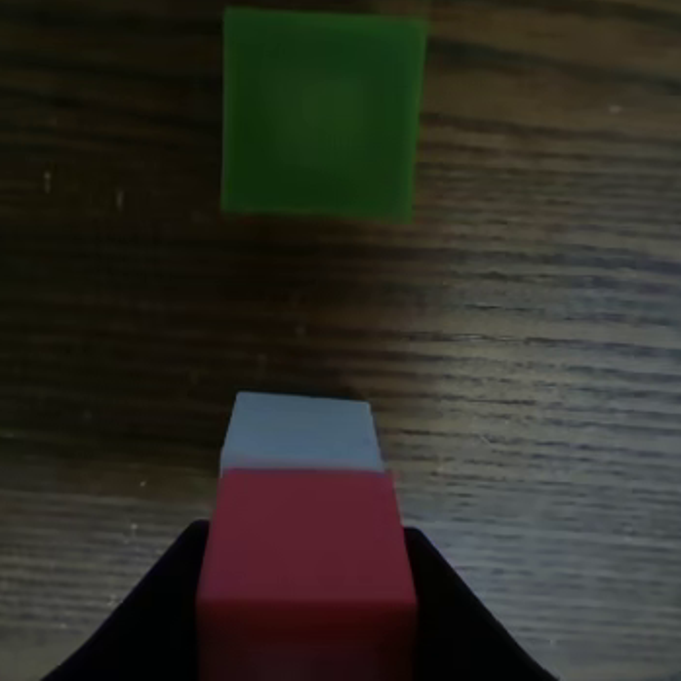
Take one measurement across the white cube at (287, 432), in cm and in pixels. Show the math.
Physical span: about 2.5 cm
Endpoints: (227, 432), (375, 432)
Apparent span = 375 - 227 = 148 px
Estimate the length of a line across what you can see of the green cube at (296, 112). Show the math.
Physical span: about 2.5 cm
Endpoints: (223, 108), (418, 120)
Apparent span = sqrt((418 - 223)^2 + (120 - 108)^2) = 195 px
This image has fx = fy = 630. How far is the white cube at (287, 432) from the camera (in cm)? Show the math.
Distance from the camera = focal length * physical span / apparent span = 630 * 2.5 / 148 = 10.6 cm
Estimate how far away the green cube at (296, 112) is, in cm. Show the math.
Distance from the camera = focal length * physical span / apparent span = 630 * 2.5 / 195 = 8.1 cm
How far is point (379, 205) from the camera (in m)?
0.08
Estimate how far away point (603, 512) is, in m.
0.13
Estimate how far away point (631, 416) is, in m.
0.12
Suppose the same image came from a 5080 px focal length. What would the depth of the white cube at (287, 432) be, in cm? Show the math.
Distance from the camera = focal length * physical span / apparent span = 5080 * 2.5 / 148 = 85.8 cm
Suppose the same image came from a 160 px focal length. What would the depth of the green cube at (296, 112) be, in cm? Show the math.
Distance from the camera = focal length * physical span / apparent span = 160 * 2.5 / 195 = 2.1 cm
